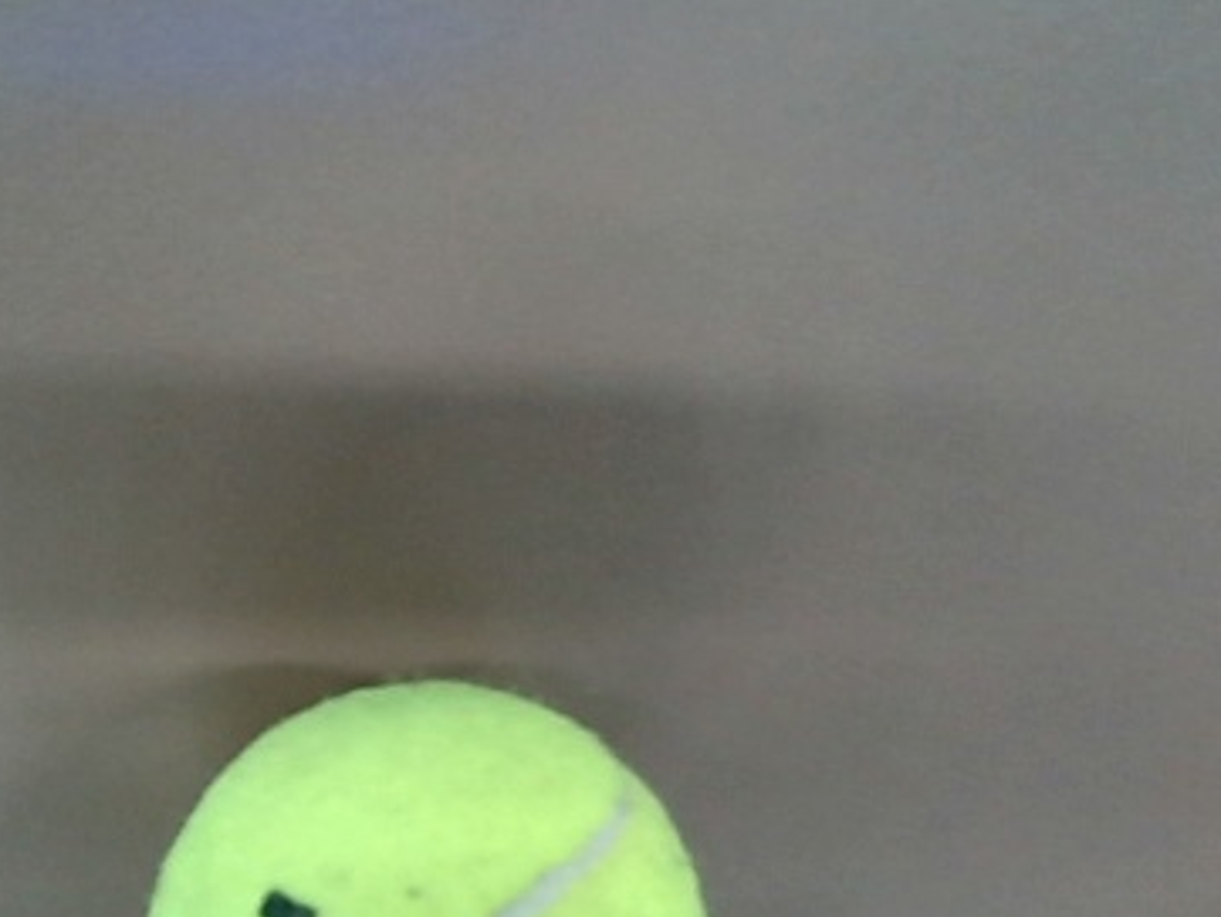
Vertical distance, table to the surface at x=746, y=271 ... 0 millimeters.
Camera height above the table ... 154 millimeters.
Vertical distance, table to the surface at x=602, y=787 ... 43 millimeters.
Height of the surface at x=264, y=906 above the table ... 46 millimeters.
